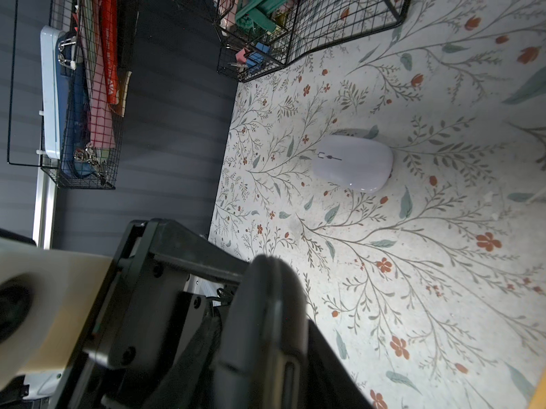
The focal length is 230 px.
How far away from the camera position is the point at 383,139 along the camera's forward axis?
0.892 ft

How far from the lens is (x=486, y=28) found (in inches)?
8.12

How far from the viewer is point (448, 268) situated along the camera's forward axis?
21.4 cm

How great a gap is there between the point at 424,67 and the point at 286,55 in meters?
0.26

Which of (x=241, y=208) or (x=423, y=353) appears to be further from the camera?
(x=241, y=208)

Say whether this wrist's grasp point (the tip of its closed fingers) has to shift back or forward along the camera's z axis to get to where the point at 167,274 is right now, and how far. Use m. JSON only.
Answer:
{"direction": "forward", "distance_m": 0.037}

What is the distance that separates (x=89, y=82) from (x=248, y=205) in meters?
0.34

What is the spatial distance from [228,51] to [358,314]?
1.831 feet

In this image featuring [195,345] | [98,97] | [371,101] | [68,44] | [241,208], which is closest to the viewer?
[195,345]

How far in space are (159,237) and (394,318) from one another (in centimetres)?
24.2

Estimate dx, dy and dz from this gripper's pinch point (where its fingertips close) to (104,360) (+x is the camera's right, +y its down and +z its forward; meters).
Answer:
(-0.071, 0.017, 0.005)

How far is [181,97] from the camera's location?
1.853 feet

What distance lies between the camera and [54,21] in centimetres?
39.6

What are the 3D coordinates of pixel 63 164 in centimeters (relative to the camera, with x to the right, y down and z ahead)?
(-36.1, -6.4, 37.2)

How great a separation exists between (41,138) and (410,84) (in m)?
0.62

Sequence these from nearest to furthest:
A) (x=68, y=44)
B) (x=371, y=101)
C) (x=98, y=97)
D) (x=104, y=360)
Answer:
(x=104, y=360), (x=371, y=101), (x=68, y=44), (x=98, y=97)

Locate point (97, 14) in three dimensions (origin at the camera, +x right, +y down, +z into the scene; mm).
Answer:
(-269, -271, 328)

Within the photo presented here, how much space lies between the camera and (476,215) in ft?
0.66

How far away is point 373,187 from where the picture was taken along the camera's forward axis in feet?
0.86

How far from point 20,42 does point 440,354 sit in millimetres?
752

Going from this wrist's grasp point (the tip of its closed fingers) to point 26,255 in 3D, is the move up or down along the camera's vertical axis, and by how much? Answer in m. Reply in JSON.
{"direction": "up", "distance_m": 0.035}

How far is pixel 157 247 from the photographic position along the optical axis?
0.12m

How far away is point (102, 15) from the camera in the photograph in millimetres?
337

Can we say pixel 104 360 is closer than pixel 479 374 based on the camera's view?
Yes

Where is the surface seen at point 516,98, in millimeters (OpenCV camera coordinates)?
(188, -77, 189)

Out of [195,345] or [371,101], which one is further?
[371,101]

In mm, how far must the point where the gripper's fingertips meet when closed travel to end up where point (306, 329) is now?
37
